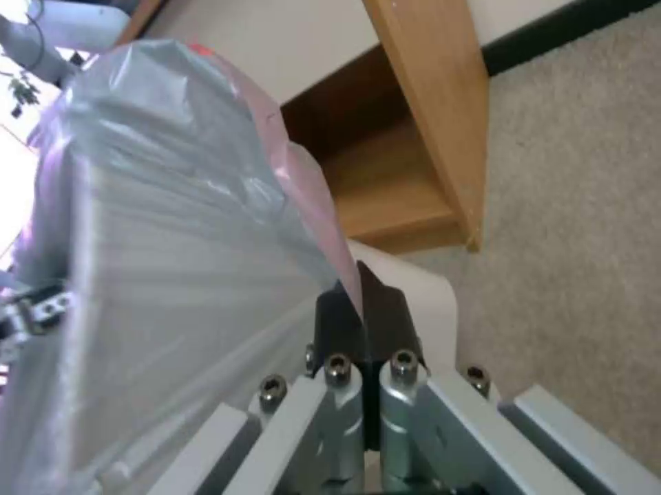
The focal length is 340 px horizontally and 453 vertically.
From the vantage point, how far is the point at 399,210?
55.7 centimetres

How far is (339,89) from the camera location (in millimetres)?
789

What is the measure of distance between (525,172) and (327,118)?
1.551ft

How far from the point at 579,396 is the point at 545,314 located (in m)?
0.085

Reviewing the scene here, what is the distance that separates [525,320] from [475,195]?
0.164 metres

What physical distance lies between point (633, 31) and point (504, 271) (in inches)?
15.06

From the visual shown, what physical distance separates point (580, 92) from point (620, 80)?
0.050 metres

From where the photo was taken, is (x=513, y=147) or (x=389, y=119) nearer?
(x=513, y=147)

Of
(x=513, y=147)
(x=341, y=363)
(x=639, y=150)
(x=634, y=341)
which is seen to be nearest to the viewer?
(x=341, y=363)

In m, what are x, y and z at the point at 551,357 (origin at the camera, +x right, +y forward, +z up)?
(0.265, 0.400, -0.099)

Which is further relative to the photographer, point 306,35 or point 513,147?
point 513,147

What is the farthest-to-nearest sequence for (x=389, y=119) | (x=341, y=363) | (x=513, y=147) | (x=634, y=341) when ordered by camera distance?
(x=389, y=119), (x=513, y=147), (x=634, y=341), (x=341, y=363)

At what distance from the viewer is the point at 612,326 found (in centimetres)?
37.9

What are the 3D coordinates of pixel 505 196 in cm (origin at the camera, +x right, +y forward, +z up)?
(28.1, 54.2, 6.4)

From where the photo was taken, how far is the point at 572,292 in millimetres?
419

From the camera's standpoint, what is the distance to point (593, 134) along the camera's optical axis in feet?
1.648

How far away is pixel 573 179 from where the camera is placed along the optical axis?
487 mm

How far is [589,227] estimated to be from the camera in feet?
1.453

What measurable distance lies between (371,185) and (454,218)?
0.177 m

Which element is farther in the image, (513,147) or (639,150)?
(513,147)

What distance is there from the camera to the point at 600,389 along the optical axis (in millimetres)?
358

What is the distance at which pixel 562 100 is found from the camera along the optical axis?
0.563 meters

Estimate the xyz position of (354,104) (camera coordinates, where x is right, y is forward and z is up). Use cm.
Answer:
(5.3, 80.2, 25.9)
